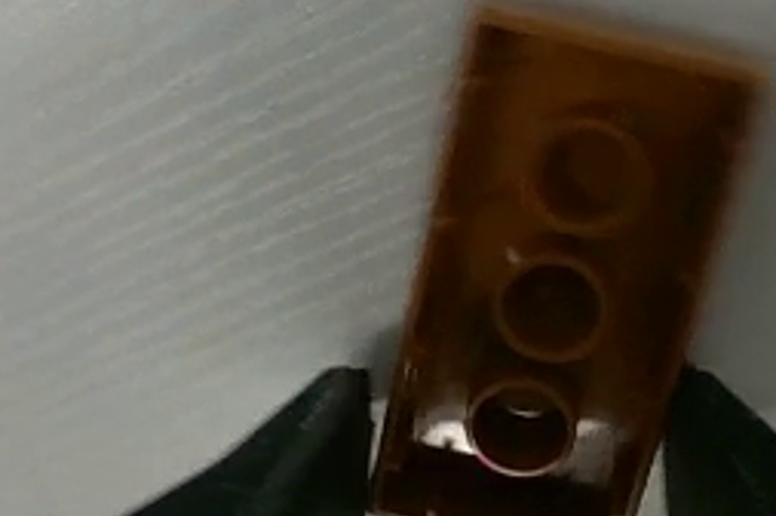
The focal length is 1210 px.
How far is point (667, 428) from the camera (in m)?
0.144
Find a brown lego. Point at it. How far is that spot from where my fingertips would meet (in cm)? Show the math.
Where the fingertips would meet: pixel (514, 398), depth ≈ 14.9 cm
Brown lego: pixel (596, 139), depth ≈ 13.4 cm
Ahead = object depth - fingertip depth = 13.4 - 14.9 = -1.5 cm
Right of the fingertips ≈ 0.9 cm
Down from the fingertips ≈ -3.1 cm
Distance = sqrt(ahead^2 + right^2 + down^2) = sqrt((-1.5)^2 + 0.9^2 + (-3.1)^2) = 3.6 cm
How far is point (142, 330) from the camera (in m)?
0.152
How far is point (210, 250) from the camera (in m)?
0.147
